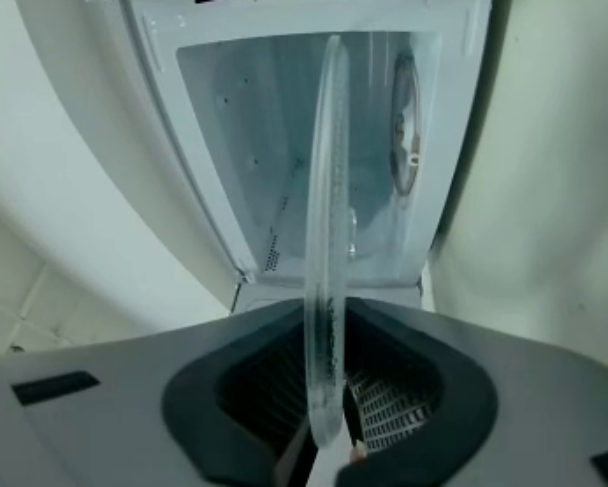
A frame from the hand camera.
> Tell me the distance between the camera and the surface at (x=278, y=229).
0.422 m
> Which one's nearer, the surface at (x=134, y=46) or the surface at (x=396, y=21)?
The surface at (x=396, y=21)
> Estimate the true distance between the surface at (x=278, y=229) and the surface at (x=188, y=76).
0.277 m
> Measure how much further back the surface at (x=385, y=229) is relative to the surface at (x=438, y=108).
0.250 m
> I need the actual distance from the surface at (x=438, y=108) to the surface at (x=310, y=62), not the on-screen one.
0.306 m
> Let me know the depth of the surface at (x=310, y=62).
0.364 m
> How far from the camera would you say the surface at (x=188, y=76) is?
0.168 m
